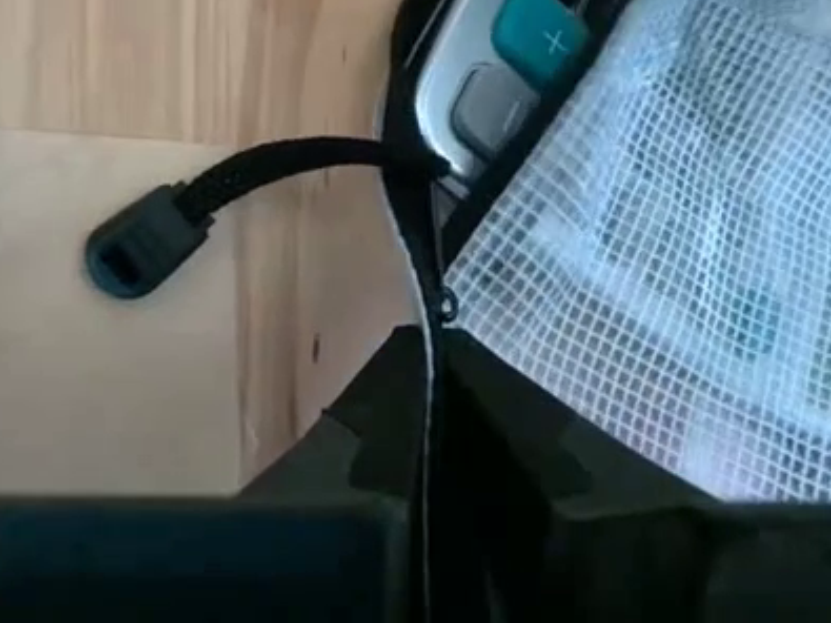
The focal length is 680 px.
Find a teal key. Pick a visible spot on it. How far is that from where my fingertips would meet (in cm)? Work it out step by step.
Where the fingertips would meet: pixel (436, 362), depth ~ 10.9 cm
Teal key: pixel (537, 30), depth ~ 13.1 cm
Forward = object depth - fingertip depth = 13.1 - 10.9 = 2.2 cm
Right of the fingertips ~ 2.2 cm
Down from the fingertips ~ -6.0 cm
Distance = sqrt(forward**2 + right**2 + down**2) = sqrt(2.2**2 + 2.2**2 + (-6.0)**2) = 6.8 cm
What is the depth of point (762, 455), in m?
0.144
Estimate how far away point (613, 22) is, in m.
0.138
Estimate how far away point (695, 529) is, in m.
0.037
